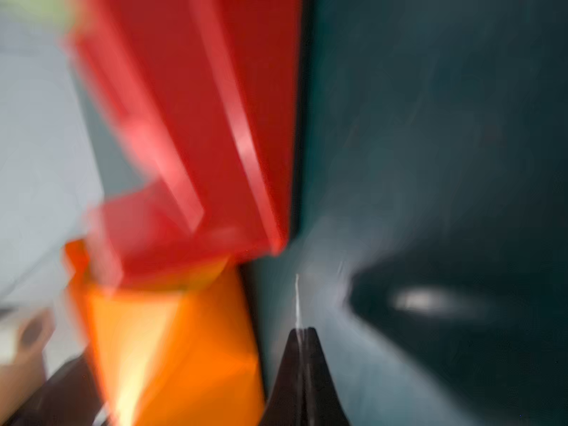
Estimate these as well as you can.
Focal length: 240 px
Not the pixel distance, the real one: how far is the spot at pixel 322,320 from the spot at pixel 433,21? Give it in inches. -> About 4.4 inches.
Checking: how far is the spot at pixel 280,57 from my camera right now? Give it in inches. -> About 3.0 inches.
How far does the spot at pixel 448,276 sit from the spot at pixel 214,58? Give it in inches. -> About 3.5 inches.
How much more distant than the spot at pixel 448,276 is the spot at pixel 119,359? Give it in inches. -> About 2.4 inches.
Depth to the spot at pixel 433,21, please. Give it in inches. -> About 2.3 inches.
depth from camera for the spot at pixel 214,58
Give it in inches. -> About 2.6 inches.
how far between the spot at pixel 119,359 and the spot at pixel 280,57
Give it in inches. -> About 6.0 inches.
Is the spot at pixel 360,271 in excess of 6 inches from the lens? Answer yes or no. -> No.
